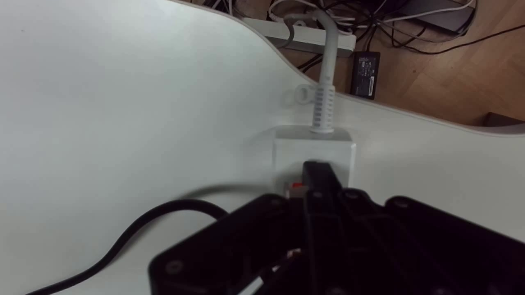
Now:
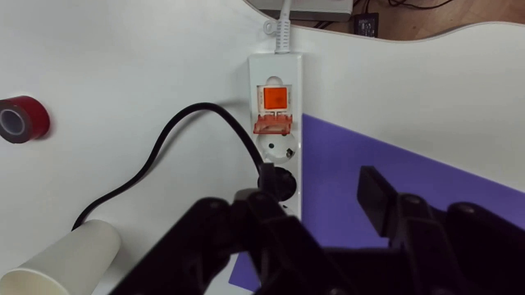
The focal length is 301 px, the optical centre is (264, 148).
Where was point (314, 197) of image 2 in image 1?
out of view
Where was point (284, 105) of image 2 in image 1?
hidden
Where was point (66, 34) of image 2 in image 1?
out of view
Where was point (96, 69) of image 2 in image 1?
[40, 119]
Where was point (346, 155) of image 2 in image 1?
hidden
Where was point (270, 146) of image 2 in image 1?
hidden
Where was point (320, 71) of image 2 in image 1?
[367, 157]
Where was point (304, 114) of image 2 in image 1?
hidden
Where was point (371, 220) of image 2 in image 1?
on the gripper
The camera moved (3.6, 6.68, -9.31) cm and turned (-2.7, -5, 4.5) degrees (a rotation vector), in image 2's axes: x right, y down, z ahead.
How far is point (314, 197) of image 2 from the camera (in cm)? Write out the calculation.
Match in image 1: out of view, so can't triangulate
Depth ≈ 35.2 cm
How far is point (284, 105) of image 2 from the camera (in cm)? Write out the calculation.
Match in image 1: hidden, so can't triangulate
Depth ≈ 27.7 cm
